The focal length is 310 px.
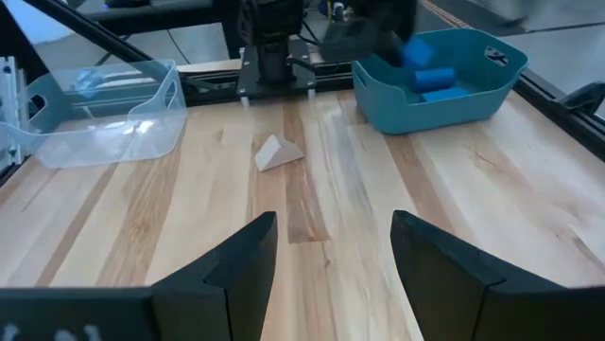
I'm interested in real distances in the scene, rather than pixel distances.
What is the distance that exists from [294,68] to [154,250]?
0.355 m

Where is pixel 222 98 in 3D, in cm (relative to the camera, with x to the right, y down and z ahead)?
(-13.9, -12.0, 50.5)

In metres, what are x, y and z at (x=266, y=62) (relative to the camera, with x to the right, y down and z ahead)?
(-0.064, -0.168, 0.478)

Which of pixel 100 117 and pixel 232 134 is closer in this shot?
pixel 232 134

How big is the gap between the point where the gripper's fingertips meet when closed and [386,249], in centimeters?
18.7

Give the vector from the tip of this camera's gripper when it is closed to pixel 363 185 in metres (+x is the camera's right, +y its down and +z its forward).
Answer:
(0.053, -0.002, 0.233)

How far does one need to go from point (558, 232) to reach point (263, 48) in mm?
425

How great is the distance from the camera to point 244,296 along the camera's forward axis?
69 millimetres

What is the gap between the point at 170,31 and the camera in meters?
0.828

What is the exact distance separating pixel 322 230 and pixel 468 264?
239 mm

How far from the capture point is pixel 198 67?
2.054 feet

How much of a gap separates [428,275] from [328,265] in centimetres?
20.0

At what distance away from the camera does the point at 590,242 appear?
0.264m

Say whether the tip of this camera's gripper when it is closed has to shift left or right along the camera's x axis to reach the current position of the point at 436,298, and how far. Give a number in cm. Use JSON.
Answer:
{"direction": "right", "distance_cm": 2.2}

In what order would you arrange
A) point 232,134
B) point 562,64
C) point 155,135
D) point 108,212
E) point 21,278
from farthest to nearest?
point 562,64 > point 232,134 > point 155,135 > point 108,212 > point 21,278

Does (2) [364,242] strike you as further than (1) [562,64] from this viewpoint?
No

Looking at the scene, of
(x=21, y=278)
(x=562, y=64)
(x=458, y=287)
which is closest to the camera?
(x=458, y=287)

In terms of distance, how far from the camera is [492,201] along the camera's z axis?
1.015ft

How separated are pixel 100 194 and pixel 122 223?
0.066m

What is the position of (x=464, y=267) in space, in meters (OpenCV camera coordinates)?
(0.034, 0.021, 0.065)

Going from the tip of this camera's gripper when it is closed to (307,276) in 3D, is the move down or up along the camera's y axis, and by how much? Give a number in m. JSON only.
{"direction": "down", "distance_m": 0.073}

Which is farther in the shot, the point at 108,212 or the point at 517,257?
the point at 108,212

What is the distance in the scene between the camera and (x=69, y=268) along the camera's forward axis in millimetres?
291

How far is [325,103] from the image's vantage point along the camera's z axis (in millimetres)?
481

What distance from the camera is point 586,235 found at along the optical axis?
270 mm

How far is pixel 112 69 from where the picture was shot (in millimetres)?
463

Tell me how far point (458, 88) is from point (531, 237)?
278mm
